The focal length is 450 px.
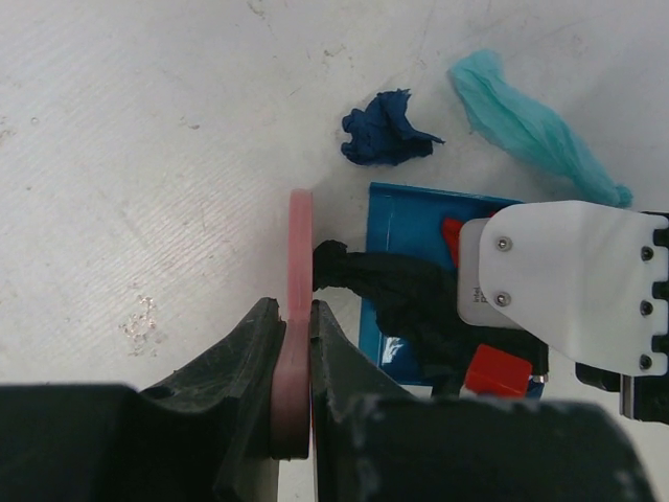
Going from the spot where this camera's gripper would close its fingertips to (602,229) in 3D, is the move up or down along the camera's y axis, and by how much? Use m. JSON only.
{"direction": "up", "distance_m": 0.026}

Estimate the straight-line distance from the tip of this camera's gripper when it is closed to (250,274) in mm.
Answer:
139

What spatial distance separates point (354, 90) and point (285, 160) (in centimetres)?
6.1

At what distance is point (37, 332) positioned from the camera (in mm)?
264

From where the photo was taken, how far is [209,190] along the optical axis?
27.4 centimetres

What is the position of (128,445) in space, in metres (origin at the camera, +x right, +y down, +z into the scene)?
(-0.016, 0.015, 0.034)

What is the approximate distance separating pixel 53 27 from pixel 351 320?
0.817 ft

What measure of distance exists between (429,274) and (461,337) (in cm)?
4.0

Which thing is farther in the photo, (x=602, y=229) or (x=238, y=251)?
(x=238, y=251)

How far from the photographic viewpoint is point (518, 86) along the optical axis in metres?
0.299

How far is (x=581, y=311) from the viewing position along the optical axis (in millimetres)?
153

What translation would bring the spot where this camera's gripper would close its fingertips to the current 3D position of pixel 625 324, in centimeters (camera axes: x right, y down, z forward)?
(11.6, 0.8, 1.6)

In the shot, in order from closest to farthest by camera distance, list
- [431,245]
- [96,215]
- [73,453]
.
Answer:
1. [73,453]
2. [96,215]
3. [431,245]

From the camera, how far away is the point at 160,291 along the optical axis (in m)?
0.273

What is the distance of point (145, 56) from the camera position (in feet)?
0.858

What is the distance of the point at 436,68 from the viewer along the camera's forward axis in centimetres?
29.0

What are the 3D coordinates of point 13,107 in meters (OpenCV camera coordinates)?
(-0.187, -0.084, 0.252)

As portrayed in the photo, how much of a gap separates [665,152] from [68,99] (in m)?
0.388

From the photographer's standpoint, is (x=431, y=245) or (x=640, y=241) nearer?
(x=640, y=241)

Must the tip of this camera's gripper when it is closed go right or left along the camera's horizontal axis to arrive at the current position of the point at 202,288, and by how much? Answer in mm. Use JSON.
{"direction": "left", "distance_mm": 69}

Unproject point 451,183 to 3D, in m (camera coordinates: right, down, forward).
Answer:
(0.075, -0.044, 0.297)

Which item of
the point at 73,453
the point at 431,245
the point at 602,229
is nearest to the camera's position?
the point at 73,453

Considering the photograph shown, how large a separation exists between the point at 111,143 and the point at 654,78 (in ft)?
1.167

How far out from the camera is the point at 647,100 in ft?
1.032

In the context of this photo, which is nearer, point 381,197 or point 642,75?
point 381,197

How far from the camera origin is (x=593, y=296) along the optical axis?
6.12 inches

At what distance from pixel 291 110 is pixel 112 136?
0.108 meters
